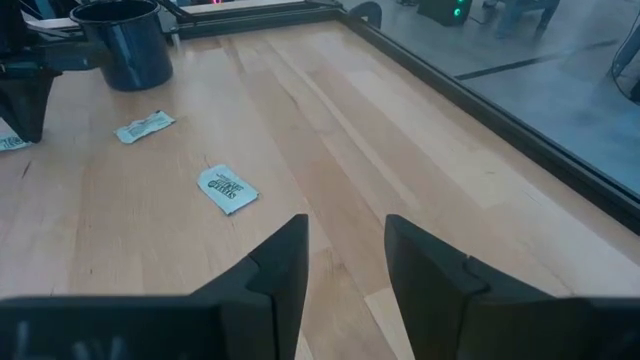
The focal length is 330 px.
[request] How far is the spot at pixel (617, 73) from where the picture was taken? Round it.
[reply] 264 cm.
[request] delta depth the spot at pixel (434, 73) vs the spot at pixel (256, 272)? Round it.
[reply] The spot at pixel (434, 73) is 39 cm farther back.
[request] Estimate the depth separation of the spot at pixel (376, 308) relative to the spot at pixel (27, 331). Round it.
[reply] 19 cm farther.
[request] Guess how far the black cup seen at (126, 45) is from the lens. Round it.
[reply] Roughly 39 cm.
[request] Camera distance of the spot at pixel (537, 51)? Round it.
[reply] Its depth is about 294 cm.
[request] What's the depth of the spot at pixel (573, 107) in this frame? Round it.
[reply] Roughly 228 cm.
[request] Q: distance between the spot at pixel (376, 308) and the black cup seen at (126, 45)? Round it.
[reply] Approximately 41 cm.
